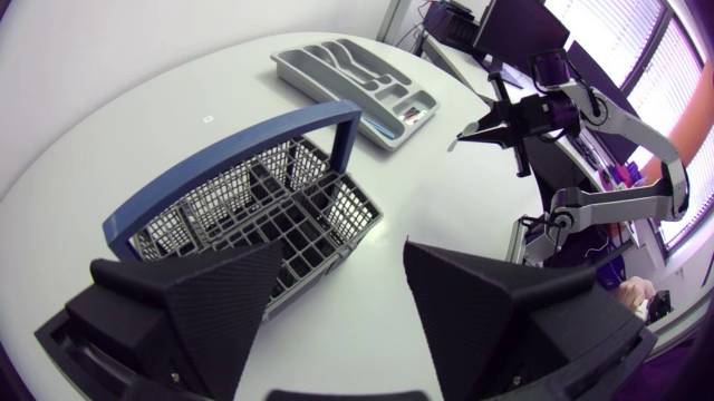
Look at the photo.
real distance the spot at pixel (298, 361) to the spot at pixel (179, 66): 0.701 m
proximity winner the spot at pixel (504, 111) vs the spot at pixel (527, 252): The spot at pixel (504, 111)
est. distance the spot at pixel (527, 252) to the spot at pixel (533, 254): 0.016 m
closer one (the spot at pixel (533, 254), the spot at pixel (298, 361)): The spot at pixel (298, 361)
